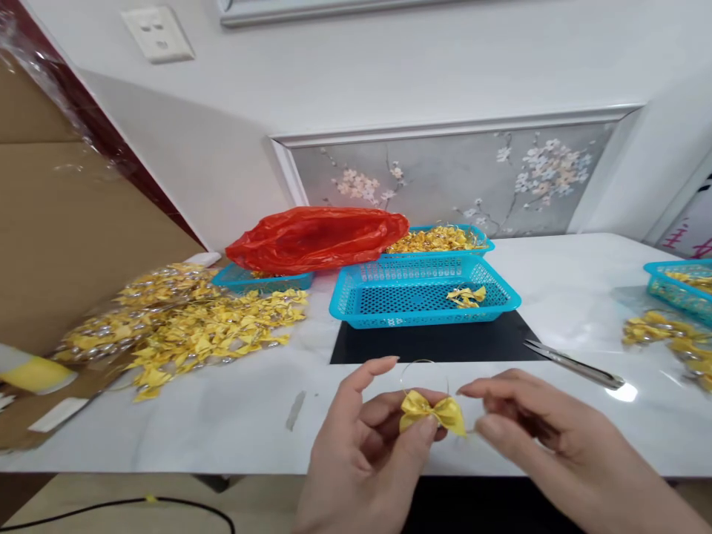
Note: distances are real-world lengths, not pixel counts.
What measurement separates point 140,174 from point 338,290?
63.4 cm

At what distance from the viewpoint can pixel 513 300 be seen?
326mm

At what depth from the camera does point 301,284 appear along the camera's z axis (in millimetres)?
514

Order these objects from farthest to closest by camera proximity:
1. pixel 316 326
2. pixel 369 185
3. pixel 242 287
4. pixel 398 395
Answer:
1. pixel 369 185
2. pixel 242 287
3. pixel 316 326
4. pixel 398 395

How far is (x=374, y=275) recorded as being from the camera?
50.6 centimetres

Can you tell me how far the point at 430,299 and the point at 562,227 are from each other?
0.525 meters

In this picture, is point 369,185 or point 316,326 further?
point 369,185

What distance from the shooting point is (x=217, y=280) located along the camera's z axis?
20.78 inches

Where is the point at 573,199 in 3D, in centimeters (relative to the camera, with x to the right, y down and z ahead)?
(56.0, -23.2, 54.9)

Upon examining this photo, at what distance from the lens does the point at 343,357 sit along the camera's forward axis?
0.337 m

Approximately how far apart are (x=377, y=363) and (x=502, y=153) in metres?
0.638

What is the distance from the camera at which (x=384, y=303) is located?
43.7cm

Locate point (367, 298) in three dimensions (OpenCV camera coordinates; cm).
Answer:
(2.3, 8.2, 45.6)

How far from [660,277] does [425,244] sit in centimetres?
39.7

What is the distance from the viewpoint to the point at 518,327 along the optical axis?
13.14 inches

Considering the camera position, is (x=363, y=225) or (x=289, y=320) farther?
(x=363, y=225)

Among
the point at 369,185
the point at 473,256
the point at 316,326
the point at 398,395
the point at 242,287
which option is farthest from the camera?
the point at 369,185

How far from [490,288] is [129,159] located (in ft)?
2.850

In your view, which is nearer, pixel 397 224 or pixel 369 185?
pixel 397 224

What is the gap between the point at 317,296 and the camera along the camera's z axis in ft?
1.621

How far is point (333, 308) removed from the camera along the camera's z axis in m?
0.361

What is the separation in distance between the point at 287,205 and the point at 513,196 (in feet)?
1.956

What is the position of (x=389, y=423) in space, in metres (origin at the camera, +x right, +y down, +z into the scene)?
(0.025, 0.153, 0.172)
